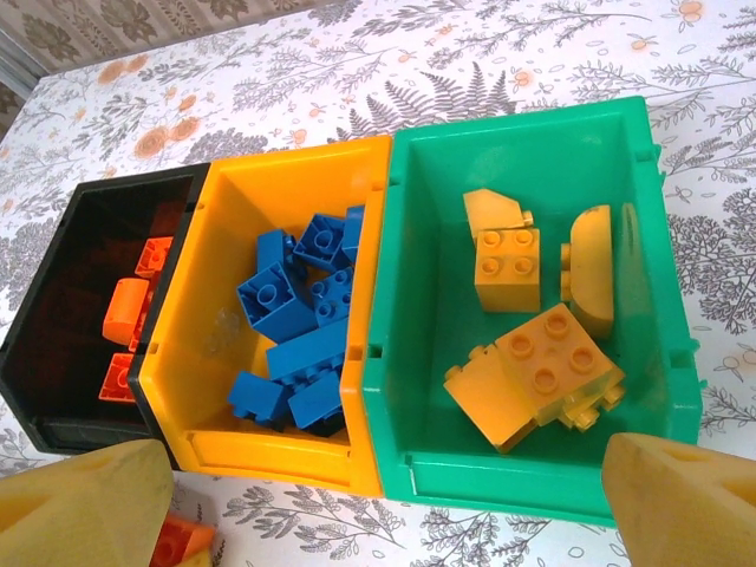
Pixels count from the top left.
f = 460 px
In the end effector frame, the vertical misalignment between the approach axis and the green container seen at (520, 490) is 8.5 centimetres down.
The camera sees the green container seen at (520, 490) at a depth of 18.8 centimetres.
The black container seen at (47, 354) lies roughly 29.8 centimetres from the fingertips.
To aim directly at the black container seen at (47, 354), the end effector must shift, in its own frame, down.
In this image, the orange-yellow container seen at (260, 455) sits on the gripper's left.
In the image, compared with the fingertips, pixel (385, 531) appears lower.
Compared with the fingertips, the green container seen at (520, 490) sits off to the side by 5.6 centimetres to the right.
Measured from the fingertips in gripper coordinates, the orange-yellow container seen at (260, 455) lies 6.1 centimetres to the left, 10.5 centimetres down and 10.4 centimetres forward.
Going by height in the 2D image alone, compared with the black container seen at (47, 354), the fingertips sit lower.
